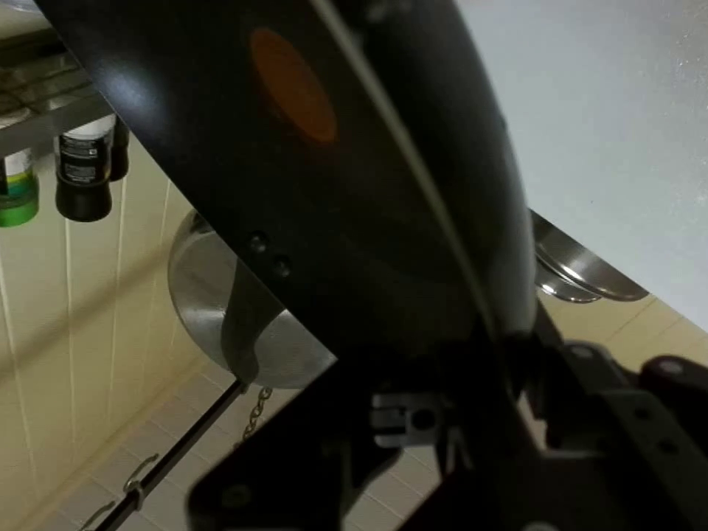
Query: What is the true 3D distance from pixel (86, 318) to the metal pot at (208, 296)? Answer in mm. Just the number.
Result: 370
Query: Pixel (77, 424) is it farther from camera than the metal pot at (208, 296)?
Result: yes
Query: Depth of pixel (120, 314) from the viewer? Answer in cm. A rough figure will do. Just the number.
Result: 91
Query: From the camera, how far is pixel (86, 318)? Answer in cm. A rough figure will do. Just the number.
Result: 82
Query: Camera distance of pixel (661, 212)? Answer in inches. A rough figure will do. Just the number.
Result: 20
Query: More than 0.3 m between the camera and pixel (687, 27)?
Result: yes
